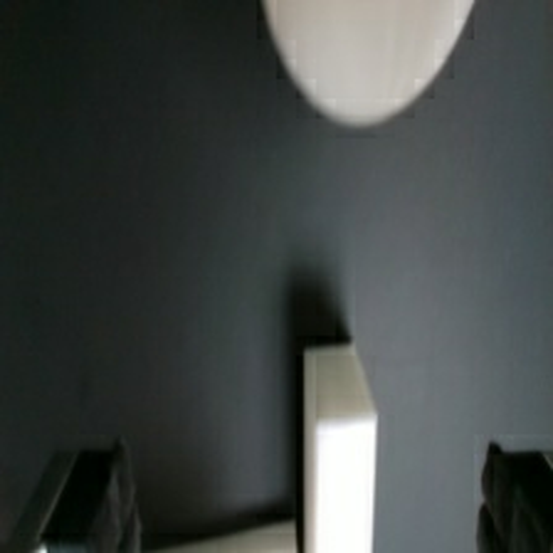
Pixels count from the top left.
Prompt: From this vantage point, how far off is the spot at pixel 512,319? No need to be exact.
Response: Around 16 cm.

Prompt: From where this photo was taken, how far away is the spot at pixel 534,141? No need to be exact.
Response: Around 15 cm.

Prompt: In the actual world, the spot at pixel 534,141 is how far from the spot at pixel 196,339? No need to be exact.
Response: Around 14 cm.

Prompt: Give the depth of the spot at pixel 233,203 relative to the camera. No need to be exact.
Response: Around 14 cm.

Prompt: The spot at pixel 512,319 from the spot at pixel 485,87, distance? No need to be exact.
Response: Around 6 cm.

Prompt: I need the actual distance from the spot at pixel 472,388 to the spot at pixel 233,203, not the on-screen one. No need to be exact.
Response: Around 11 cm.

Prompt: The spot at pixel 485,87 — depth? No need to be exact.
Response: Around 14 cm.

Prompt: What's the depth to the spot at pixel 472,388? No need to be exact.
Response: Around 17 cm.

